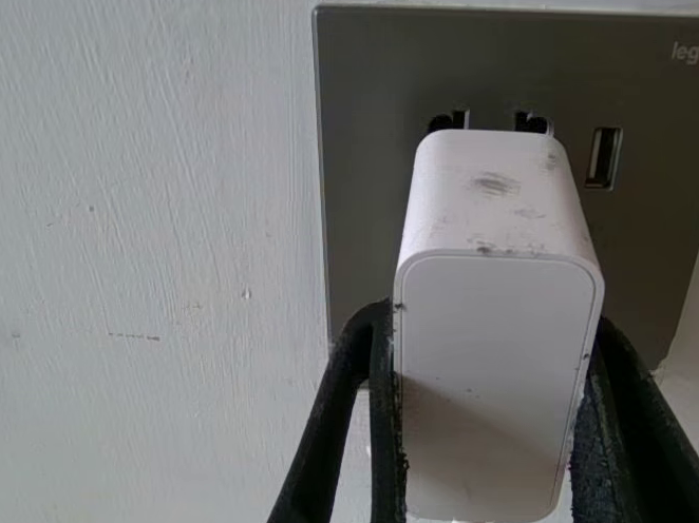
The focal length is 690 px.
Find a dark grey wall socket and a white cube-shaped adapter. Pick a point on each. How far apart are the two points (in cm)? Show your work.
Dark grey wall socket: pixel (623, 82), depth ≈ 14.0 cm
White cube-shaped adapter: pixel (510, 432), depth ≈ 11.4 cm
Offset across the image ≈ 7.4 cm
Depth offset = 14.0 - 11.4 = 2.6 cm
Distance = √(offset across the image² + depth offset²) = √(7.4² + 2.6²) = 7.8 cm
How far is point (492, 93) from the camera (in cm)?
14.1
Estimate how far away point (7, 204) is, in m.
0.160
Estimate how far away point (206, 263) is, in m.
0.169
